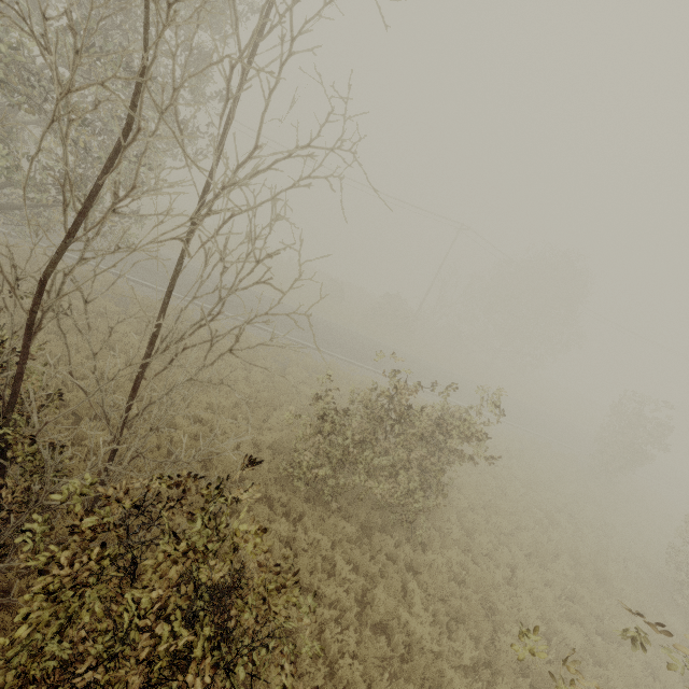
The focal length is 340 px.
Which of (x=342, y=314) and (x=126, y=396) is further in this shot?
(x=342, y=314)

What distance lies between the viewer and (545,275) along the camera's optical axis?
34.2 metres

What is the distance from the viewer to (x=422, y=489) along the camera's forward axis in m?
9.40

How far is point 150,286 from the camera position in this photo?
17906mm

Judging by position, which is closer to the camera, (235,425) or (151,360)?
(151,360)

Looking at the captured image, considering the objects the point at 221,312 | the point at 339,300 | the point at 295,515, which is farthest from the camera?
the point at 339,300

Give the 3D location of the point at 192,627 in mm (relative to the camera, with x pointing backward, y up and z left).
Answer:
(-3137, -2573, 1387)

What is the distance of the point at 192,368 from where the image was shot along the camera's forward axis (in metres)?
12.9

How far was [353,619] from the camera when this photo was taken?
7.18 metres

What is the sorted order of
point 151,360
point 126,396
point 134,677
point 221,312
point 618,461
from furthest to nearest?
point 618,461 > point 126,396 > point 221,312 > point 151,360 > point 134,677

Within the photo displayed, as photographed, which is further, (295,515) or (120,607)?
(295,515)

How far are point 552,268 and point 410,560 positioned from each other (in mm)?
33054

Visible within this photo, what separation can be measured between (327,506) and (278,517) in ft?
5.17

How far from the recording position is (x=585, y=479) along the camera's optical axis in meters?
21.0

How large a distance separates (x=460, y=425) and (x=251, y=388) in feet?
26.9

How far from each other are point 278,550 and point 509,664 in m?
5.74

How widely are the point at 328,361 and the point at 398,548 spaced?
1189 centimetres

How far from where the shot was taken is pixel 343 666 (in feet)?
20.5

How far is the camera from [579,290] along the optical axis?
32594 mm

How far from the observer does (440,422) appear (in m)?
9.97

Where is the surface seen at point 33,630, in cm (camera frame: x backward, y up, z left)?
(-270, -224, 243)

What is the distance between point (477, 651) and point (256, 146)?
10.6 meters
